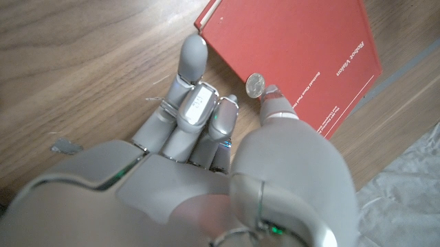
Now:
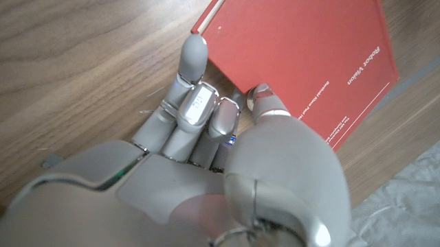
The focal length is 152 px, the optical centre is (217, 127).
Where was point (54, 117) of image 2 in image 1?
[65, 102]
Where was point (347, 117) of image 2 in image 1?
[337, 107]
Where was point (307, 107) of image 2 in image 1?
[301, 96]
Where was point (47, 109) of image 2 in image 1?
[58, 93]
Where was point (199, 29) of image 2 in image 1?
[202, 22]
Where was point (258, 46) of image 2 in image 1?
[256, 37]
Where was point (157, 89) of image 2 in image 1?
[162, 77]
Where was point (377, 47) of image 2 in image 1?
[362, 42]
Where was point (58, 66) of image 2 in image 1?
[71, 52]
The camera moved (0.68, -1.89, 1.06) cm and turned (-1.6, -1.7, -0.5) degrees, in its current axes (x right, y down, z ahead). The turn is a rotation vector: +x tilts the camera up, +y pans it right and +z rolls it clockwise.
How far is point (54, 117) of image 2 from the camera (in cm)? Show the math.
Match in image 1: (65, 102)
Lens distortion: small
Corrected for the turn = (65, 102) rotated by (1.6, 1.7, 0.5) degrees = (73, 97)
Shift in y = 97 - 117 = -20 px
Pixels from centre = 97 - 127 = -30 px
Depth = (focal length · move down - pixels from centre · move ahead) / shift = (152 · (-1.89) - (-30) · 1.06) / (-20) = (-287.28 - (-31.8)) / (-20) = -255.48 / (-20) = 12.8 cm
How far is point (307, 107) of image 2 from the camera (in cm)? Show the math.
Match in image 1: (301, 96)
Lens distortion: small
Corrected for the turn = (301, 96) rotated by (1.6, 1.7, 0.5) degrees = (308, 92)
Shift in y = 92 - 107 = -15 px
Pixels from centre = 92 - 127 = -35 px
Depth = (focal length · move down - pixels from centre · move ahead) / shift = (152 · (-1.89) - (-35) · 1.06) / (-15) = (-287.28 - (-37.1)) / (-15) = -250.18 / (-15) = 16.7 cm
